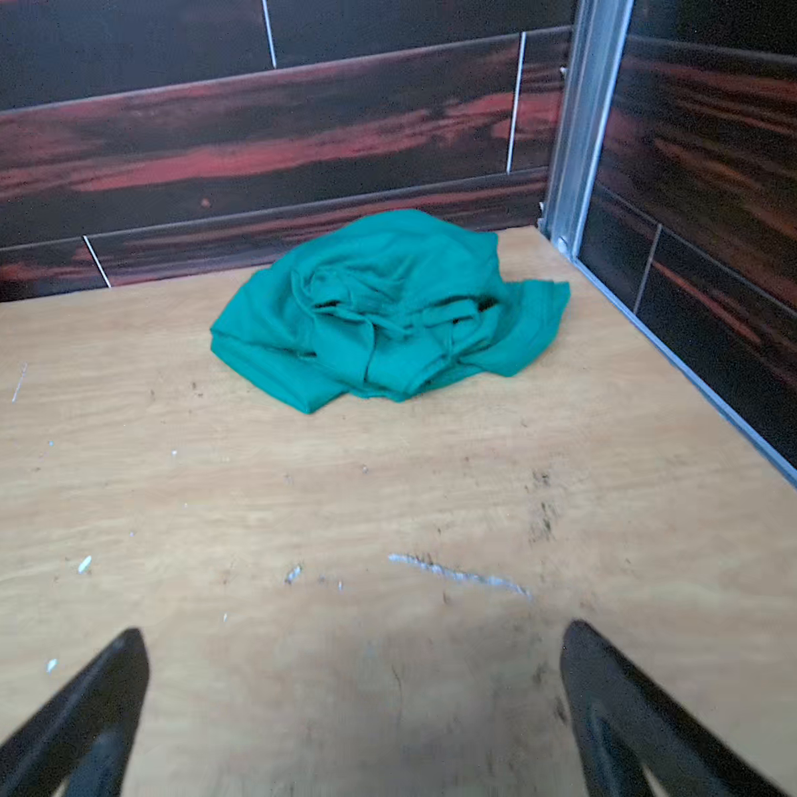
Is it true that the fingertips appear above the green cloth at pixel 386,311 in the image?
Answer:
No.
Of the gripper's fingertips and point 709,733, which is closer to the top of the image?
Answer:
The gripper's fingertips.
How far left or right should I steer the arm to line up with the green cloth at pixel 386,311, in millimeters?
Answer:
Right 34 millimeters.
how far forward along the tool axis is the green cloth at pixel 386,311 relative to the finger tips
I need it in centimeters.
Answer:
22.1 centimeters.
